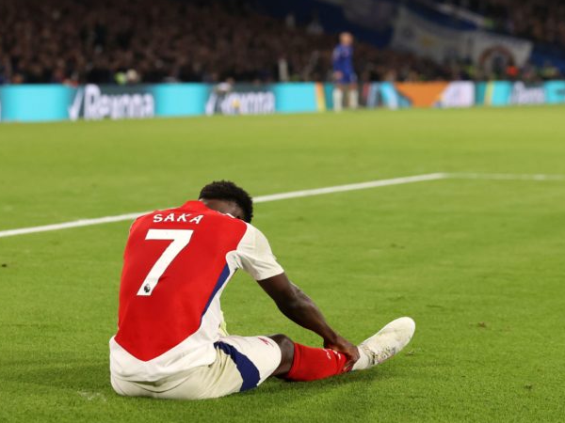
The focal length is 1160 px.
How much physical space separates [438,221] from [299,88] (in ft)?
105

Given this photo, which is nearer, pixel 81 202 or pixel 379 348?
pixel 379 348

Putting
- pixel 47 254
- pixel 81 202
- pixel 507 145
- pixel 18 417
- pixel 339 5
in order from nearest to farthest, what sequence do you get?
pixel 18 417
pixel 47 254
pixel 81 202
pixel 507 145
pixel 339 5

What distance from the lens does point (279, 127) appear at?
30.0 meters

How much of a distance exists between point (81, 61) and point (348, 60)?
929 centimetres

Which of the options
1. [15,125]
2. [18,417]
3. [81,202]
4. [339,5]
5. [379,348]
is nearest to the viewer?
[18,417]

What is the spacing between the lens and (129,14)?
46.0 metres

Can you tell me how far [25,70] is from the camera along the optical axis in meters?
35.3

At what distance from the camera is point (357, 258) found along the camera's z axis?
9722 millimetres

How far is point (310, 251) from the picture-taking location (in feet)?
33.3

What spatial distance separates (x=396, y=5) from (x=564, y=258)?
56.3 m

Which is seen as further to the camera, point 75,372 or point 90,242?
point 90,242

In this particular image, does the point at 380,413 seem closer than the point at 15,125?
Yes

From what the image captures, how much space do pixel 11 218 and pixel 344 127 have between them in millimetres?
18840

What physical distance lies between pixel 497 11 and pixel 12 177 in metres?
58.7

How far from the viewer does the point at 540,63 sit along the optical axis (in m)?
68.6

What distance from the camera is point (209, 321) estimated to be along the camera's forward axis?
17.4ft

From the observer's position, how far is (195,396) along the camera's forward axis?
5272 mm

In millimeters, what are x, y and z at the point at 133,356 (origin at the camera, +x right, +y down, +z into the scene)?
(-676, 659, 5237)

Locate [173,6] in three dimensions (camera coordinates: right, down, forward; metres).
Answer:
(-4.67, -8.83, 49.81)

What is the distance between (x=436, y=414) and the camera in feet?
17.0

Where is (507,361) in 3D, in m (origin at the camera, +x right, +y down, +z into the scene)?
(1.20, 0.80, 6.23)

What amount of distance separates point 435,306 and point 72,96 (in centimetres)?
2802
